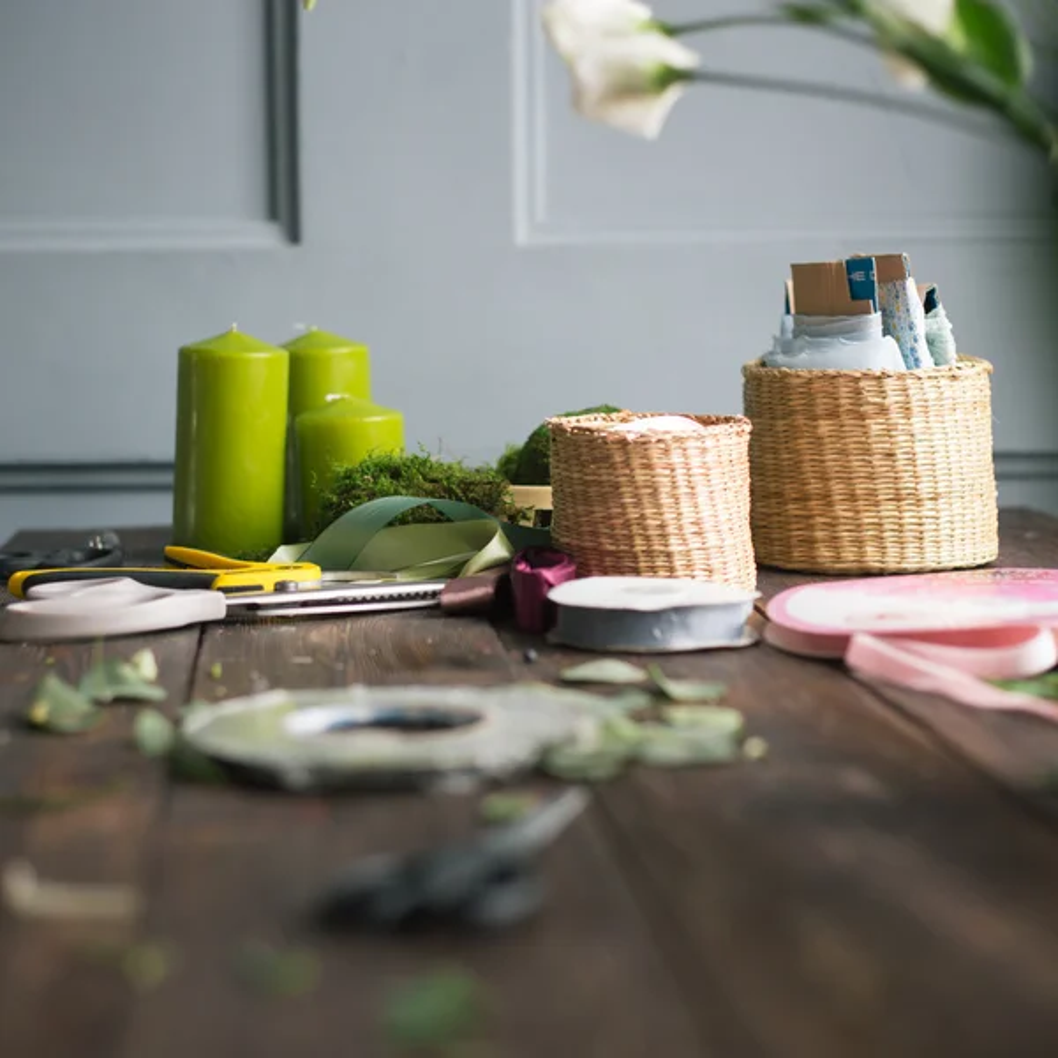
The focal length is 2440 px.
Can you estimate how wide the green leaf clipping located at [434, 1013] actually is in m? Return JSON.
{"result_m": 0.03}
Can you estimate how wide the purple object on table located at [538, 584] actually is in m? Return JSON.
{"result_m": 0.03}
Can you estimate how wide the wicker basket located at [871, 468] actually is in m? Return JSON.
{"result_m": 0.15}
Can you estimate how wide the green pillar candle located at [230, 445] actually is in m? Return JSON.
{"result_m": 0.07}
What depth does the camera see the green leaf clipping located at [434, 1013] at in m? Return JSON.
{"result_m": 0.86}
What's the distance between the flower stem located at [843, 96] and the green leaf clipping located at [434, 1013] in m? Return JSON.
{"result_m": 0.44}
